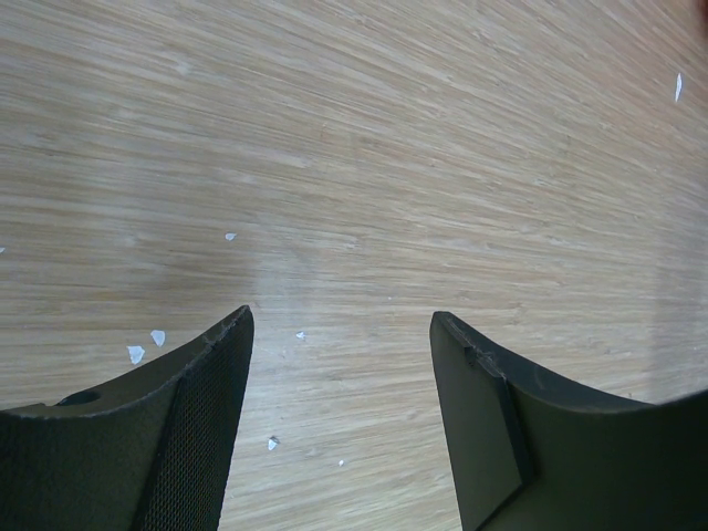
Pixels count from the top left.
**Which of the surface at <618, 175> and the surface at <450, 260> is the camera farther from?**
The surface at <618, 175>.

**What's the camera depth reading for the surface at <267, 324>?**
8.1 inches.

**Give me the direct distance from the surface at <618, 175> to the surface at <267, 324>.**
13.3 inches.

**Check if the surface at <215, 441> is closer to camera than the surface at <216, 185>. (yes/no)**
Yes.

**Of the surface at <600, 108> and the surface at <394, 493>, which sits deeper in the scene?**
The surface at <600, 108>.

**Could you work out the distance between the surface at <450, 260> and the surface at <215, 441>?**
7.6 inches.

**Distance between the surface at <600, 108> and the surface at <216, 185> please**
12.7 inches.

